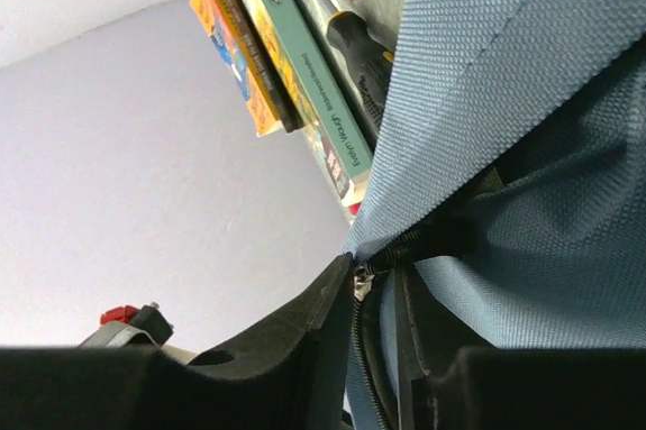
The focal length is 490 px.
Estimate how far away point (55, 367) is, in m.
0.032
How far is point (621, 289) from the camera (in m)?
0.105
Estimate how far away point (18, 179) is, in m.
0.730
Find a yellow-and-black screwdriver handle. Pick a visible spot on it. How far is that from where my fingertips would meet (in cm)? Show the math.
Where the fingertips would meet: at (374, 263), depth ≈ 14.9 cm
Yellow-and-black screwdriver handle: at (369, 58), depth ≈ 21.4 cm
Forward = object depth - fingertip depth = 21.4 - 14.9 = 6.5 cm
Right of the fingertips ≈ -0.5 cm
Down from the fingertips ≈ -8.1 cm
Total distance = sqrt(forward^2 + right^2 + down^2) = sqrt(6.5^2 + (-0.5)^2 + (-8.1)^2) = 10.4 cm
